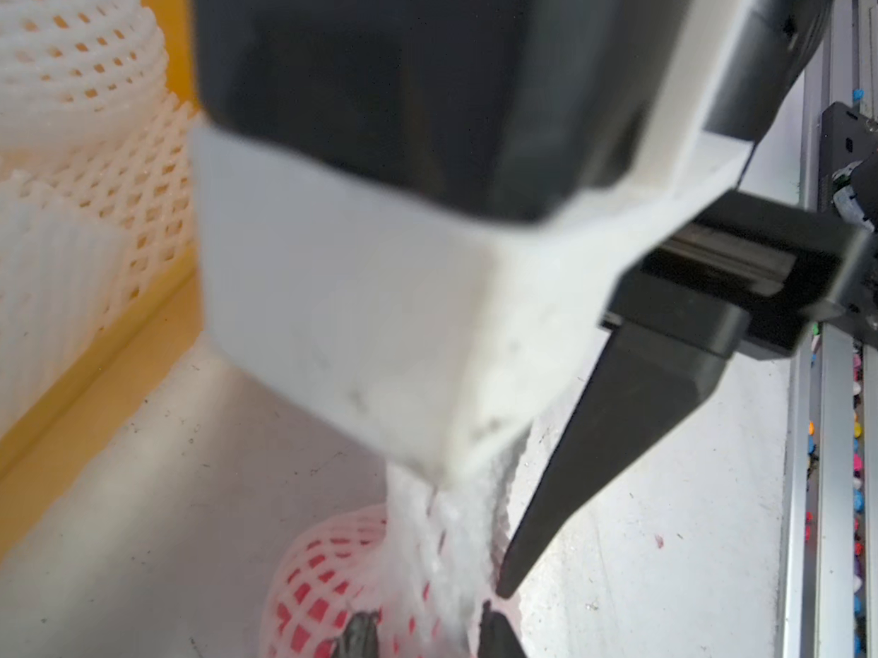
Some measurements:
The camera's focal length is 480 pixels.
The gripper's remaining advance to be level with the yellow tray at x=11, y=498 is 4 centimetres.
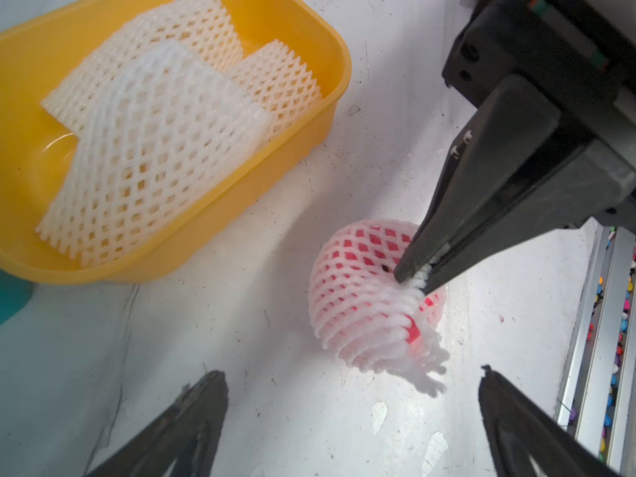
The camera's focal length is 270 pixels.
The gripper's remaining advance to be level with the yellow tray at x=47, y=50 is 15 centimetres.
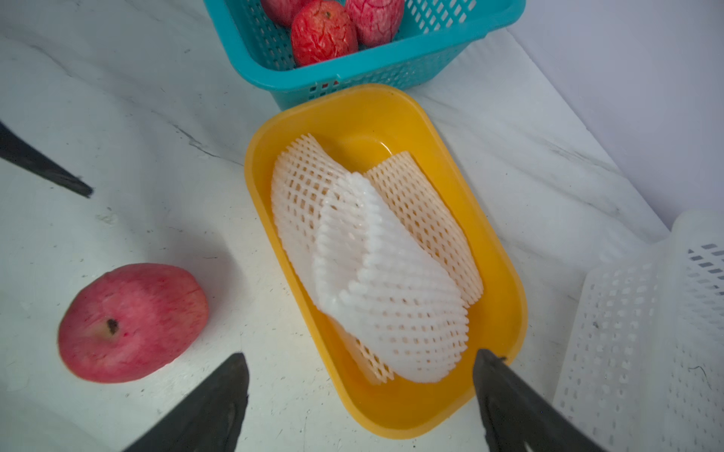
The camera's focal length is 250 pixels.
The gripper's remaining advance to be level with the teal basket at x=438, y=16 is 30 centimetres.
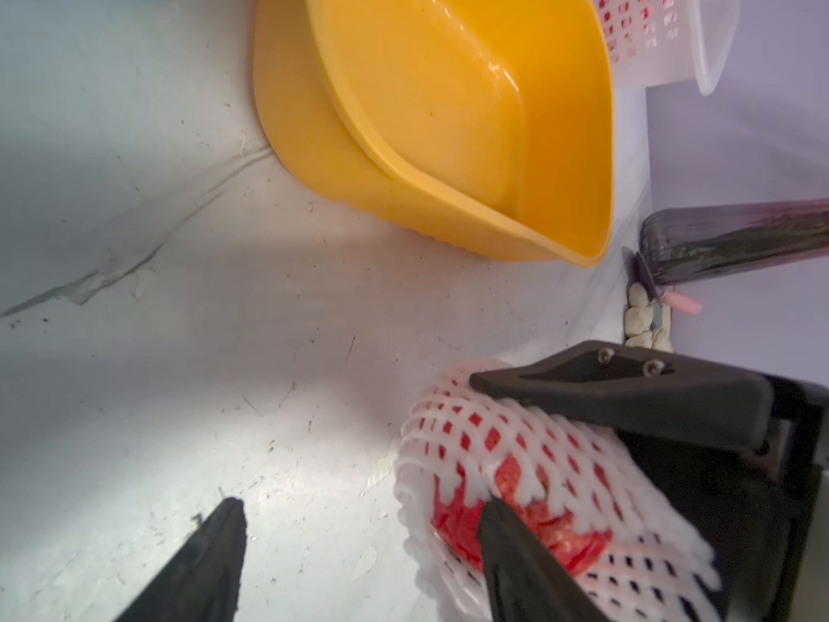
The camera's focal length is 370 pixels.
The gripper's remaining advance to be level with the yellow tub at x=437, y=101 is 20 centimetres.
